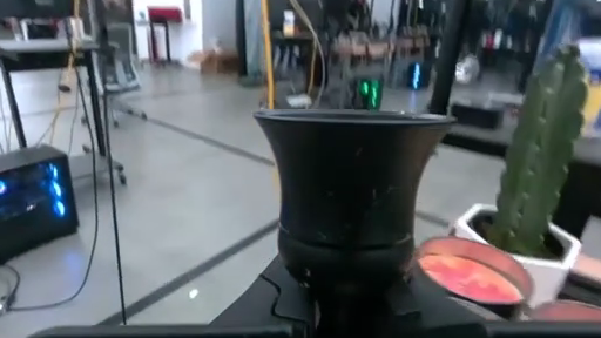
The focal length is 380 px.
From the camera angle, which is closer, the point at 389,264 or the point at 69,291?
the point at 389,264

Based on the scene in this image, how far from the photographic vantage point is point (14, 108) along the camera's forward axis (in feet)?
7.629

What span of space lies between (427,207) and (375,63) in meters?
3.066

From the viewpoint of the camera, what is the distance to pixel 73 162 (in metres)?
2.742

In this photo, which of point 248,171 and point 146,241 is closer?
point 146,241

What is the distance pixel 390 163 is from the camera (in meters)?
0.072

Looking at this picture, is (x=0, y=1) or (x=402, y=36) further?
(x=402, y=36)

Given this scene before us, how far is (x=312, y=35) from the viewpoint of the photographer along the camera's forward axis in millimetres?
4536

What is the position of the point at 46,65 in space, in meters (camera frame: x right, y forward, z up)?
(-1.508, 2.174, 0.617)

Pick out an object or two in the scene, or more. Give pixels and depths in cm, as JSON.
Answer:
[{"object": "cup", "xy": [352, 169], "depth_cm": 7.1}]

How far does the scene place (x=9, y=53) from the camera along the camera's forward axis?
2024mm

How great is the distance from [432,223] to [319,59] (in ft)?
9.647

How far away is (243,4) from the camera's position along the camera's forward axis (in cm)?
614.6

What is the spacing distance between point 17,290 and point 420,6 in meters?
5.605

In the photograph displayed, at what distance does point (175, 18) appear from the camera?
6147 millimetres

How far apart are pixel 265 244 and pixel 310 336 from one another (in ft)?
7.204

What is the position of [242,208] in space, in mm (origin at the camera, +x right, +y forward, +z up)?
(-398, 2576, -268)

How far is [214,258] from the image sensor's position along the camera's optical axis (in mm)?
2036
